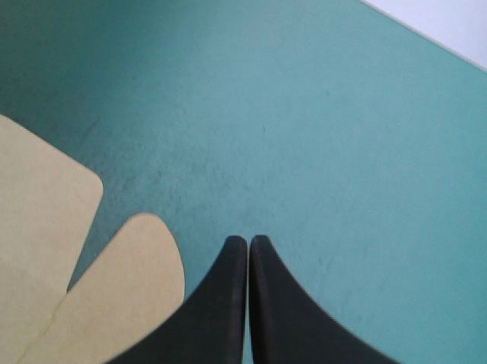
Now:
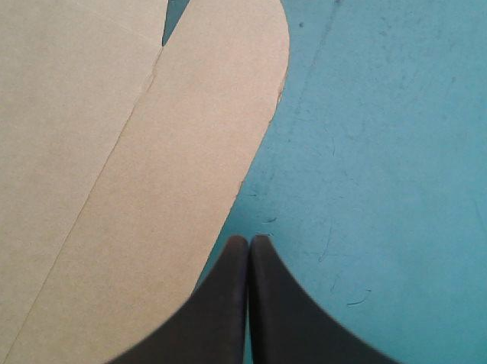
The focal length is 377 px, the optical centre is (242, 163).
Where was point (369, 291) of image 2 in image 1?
out of view
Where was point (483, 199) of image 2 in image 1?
out of view
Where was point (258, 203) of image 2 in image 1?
out of view
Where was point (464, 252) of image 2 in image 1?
out of view
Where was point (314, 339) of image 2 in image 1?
on the gripper
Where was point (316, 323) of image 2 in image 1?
on the gripper
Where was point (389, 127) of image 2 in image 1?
out of view
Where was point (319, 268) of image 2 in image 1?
out of view
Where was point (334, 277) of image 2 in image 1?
out of view
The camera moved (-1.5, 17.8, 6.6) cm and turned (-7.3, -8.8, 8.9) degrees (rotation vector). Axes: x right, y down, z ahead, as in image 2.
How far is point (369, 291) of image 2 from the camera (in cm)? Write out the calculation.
In image 1: out of view, so can't triangulate
Depth: about 28.3 cm
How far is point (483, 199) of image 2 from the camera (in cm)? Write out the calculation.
In image 1: out of view, so can't triangulate
Depth: about 29.4 cm
